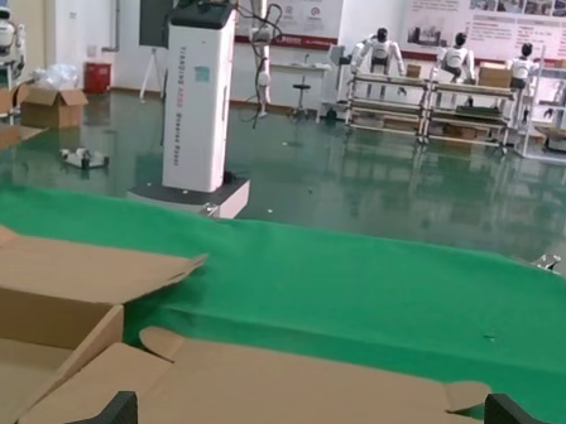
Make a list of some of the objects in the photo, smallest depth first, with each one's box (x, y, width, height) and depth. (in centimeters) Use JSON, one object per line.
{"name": "open brown cardboard box", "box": [15, 85, 73, 42], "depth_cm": 528.3}
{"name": "white plastic bag", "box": [32, 64, 46, 26], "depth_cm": 563.8}
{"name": "open brown cardboard box", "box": [478, 63, 34, 25], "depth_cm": 607.0}
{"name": "metal rack", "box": [424, 82, 90, 72], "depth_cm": 609.3}
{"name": "white humanoid robot", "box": [437, 33, 39, 50], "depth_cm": 621.2}
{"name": "white humanoid robot", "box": [351, 28, 55, 70], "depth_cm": 635.2}
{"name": "metal rack", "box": [345, 73, 86, 70], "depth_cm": 647.0}
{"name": "red bin", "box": [85, 62, 26, 31], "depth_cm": 694.8}

